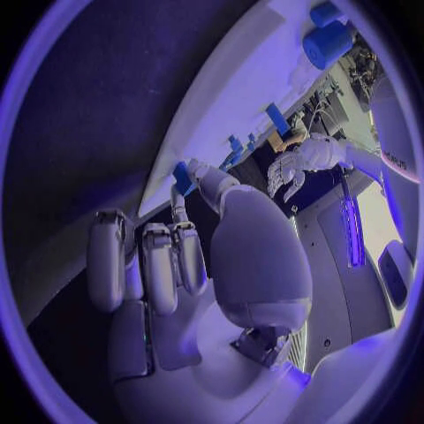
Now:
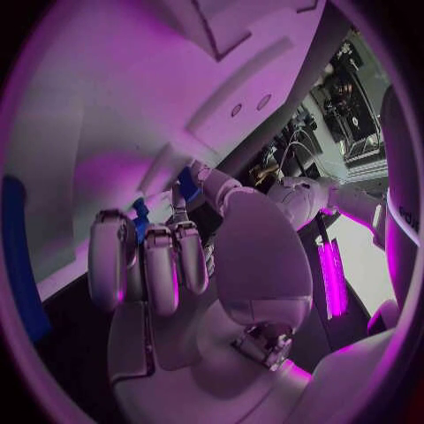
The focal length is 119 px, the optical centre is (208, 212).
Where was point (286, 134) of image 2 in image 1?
[313, 102]
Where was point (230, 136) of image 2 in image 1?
[286, 107]
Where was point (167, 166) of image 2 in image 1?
[269, 118]
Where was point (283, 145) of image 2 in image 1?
[310, 110]
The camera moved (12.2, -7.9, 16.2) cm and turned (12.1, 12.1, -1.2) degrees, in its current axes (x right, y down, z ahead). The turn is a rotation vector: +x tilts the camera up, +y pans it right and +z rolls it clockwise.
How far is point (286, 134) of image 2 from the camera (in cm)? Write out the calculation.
In image 1: (313, 102)
Lens distortion: too large to triangulate
Depth by eye ≈ 54.3 cm
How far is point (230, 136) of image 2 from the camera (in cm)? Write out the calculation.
In image 1: (286, 107)
Lens distortion: too large to triangulate
Depth by eye ≈ 14.6 cm
